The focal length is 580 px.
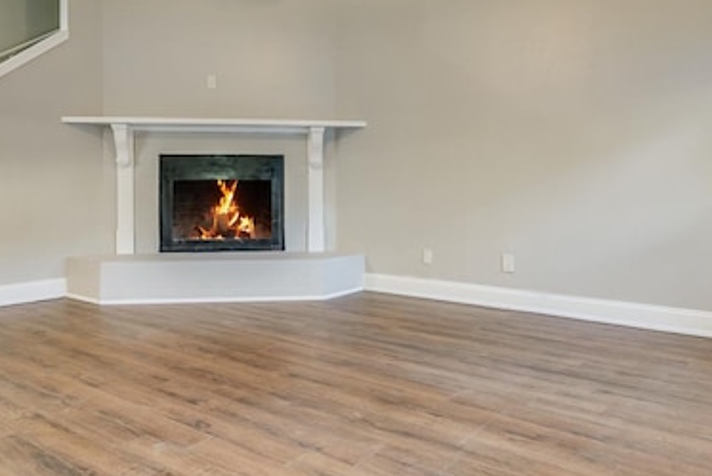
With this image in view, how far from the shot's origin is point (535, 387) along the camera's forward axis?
2.70m

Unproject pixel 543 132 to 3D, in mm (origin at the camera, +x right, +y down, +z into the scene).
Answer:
(1294, -732, 3952)

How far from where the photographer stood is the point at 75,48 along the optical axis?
462 centimetres

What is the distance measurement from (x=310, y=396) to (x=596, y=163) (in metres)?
2.40

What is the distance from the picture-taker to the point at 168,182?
4.95 m

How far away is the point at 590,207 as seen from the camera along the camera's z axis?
3.79 m

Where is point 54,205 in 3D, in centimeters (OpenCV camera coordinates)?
(-240, -27, 467)

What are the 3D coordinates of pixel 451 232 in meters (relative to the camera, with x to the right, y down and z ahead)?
(0.73, -0.06, 4.48)

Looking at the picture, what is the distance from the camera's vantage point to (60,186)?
15.3 feet

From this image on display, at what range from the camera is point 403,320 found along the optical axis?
3.94 m

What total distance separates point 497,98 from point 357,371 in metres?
2.31

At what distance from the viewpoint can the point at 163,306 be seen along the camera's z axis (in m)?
4.36

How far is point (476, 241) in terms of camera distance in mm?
4350

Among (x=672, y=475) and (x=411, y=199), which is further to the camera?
(x=411, y=199)

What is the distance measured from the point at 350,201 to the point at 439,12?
1731 millimetres

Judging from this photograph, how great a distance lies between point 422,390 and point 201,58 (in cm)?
355

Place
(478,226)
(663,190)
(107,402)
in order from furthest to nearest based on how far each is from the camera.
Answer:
(478,226) > (663,190) > (107,402)

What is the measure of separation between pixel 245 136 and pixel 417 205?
5.25 feet

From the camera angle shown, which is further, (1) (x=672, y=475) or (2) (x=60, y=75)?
(2) (x=60, y=75)

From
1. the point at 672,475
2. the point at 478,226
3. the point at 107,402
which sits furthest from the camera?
the point at 478,226

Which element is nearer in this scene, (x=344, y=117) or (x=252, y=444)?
(x=252, y=444)

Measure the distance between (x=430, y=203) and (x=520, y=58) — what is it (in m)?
1.28

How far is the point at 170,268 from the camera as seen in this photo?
178 inches
